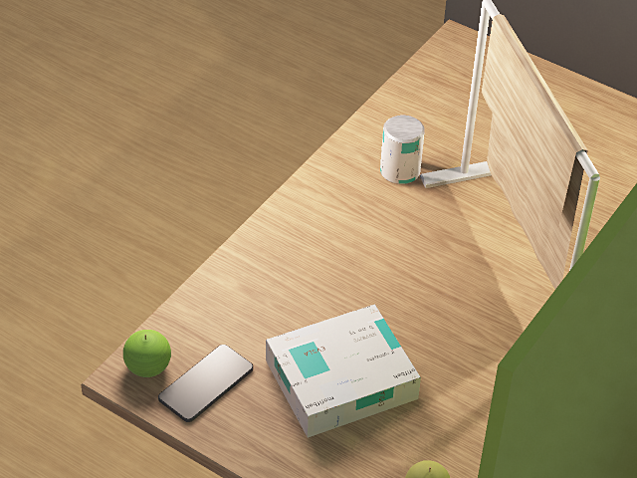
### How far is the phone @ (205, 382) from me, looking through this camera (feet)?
8

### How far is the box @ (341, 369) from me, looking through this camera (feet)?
8

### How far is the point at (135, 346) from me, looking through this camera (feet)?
8

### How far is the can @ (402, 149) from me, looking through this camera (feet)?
9

